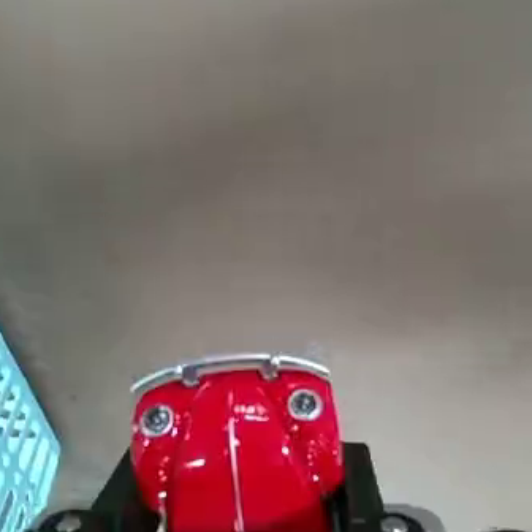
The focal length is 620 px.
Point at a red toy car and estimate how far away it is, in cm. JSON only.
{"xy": [235, 444], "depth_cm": 12.5}
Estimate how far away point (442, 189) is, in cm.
44.5
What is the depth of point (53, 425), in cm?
52.9
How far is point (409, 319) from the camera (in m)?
0.493
